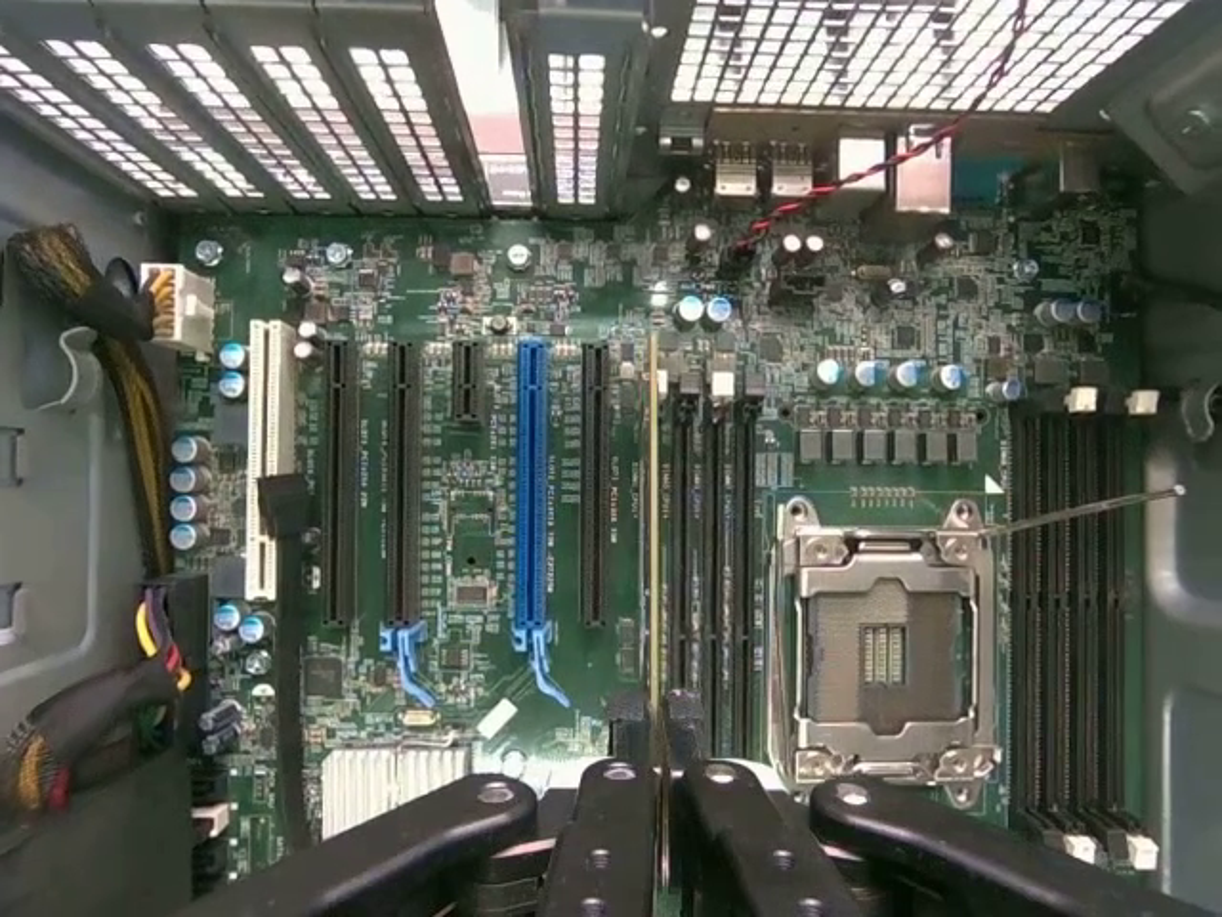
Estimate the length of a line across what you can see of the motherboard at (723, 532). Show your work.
Real size ≈ 31.4 cm
Edge pixels: (176, 538), (1135, 528)
Size in pixels = √((1135 − 176)² + (538 − 528)²) = 959 px
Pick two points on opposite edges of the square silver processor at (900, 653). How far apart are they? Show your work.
Real size ≈ 6.8 cm
Edge pixels: (796, 652), (994, 654)
Size in pixels = √((994 − 796)² + (654 − 652)²) = 198 px
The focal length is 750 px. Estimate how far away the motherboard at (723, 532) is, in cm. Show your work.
Distance = focal length × real size ÷ size in pixels = 750 × 31.4 ÷ 959 = 24.6 cm
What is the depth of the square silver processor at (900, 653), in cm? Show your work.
Distance = focal length × real size ÷ size in pixels = 750 × 6.8 ÷ 198 = 25.8 cm
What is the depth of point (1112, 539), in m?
0.248
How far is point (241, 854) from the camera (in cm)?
23.9
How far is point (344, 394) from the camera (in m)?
0.237
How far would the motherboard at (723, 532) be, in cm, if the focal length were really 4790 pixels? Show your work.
Distance = focal length × real size ÷ size in pixels = 4790 × 31.4 ÷ 959 = 156.8 cm
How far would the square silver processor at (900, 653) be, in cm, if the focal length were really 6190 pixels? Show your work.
Distance = focal length × real size ÷ size in pixels = 6190 × 6.8 ÷ 198 = 212.6 cm
